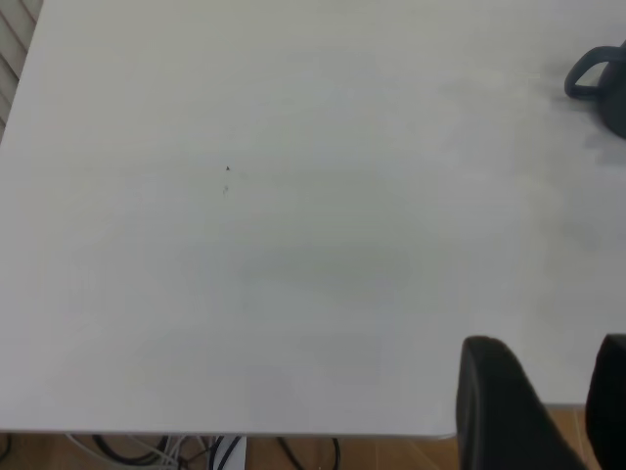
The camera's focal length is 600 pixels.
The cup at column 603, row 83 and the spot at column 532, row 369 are 281 millimetres apart.
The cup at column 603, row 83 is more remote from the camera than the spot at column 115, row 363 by 84 millimetres.
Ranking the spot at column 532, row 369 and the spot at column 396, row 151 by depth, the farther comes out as the spot at column 396, row 151.
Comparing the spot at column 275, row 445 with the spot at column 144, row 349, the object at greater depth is the spot at column 275, row 445.
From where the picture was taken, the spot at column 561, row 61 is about 603 millimetres away.
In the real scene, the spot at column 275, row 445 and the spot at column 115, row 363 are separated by 809 millimetres, point to point.
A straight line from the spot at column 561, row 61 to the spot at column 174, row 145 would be 391 millimetres long.
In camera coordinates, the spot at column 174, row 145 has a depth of 571 millimetres.
